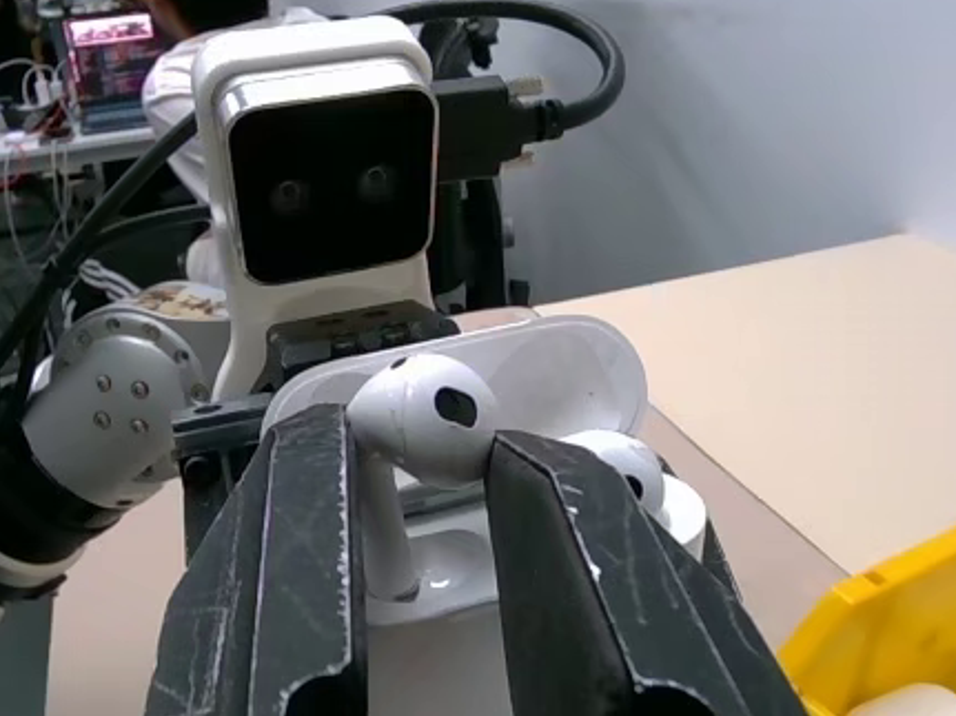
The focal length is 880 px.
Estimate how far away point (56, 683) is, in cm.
40.8
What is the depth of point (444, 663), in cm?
11.1
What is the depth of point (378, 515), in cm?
10.6
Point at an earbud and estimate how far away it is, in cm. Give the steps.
Location: (646, 464)
Endpoints: (589, 430), (664, 492)
Span in the image = sqrt((664 - 589)**2 + (492 - 430)**2) = 97 px
Physical span ~ 1.2 cm
Depth = focal length * physical span / span in the image = 880 * 1.2 / 97 = 10.9 cm
